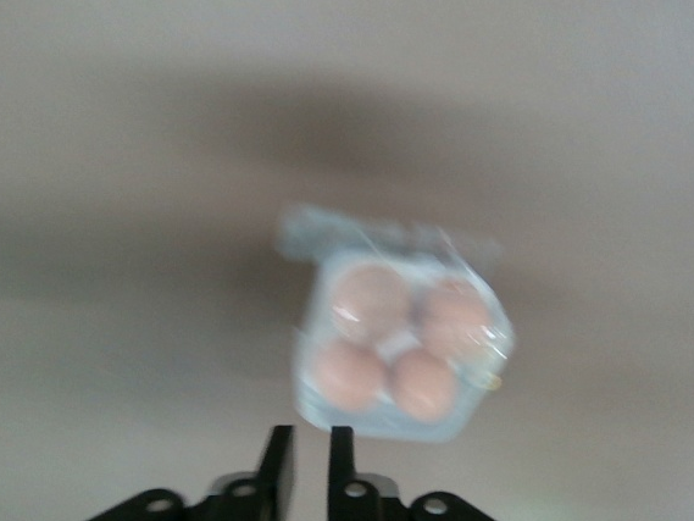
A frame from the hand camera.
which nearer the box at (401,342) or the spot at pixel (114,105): The spot at pixel (114,105)
